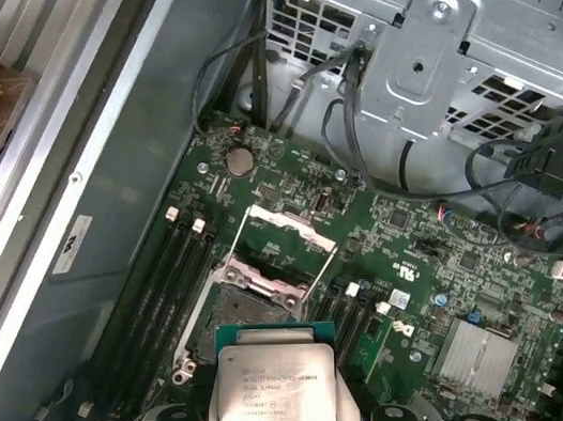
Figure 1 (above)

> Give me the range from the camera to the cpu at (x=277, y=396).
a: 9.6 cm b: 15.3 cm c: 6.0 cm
b
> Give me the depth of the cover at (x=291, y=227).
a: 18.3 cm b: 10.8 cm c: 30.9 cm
c
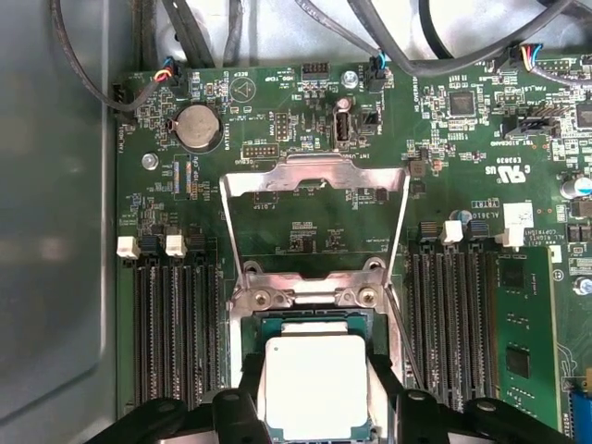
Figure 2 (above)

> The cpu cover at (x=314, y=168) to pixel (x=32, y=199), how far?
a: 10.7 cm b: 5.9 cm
a
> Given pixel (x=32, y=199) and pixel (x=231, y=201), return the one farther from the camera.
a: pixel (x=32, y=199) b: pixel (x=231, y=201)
b
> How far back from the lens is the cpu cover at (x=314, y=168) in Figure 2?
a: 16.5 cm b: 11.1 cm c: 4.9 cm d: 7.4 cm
a
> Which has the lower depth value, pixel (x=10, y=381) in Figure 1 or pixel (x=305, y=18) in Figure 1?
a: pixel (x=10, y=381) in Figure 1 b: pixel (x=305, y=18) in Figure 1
a
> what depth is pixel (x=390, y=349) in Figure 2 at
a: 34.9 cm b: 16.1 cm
b
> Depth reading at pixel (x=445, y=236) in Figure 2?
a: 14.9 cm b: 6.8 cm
a
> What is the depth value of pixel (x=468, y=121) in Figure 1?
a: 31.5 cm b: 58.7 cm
a
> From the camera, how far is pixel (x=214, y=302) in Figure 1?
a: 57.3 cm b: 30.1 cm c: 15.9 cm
b
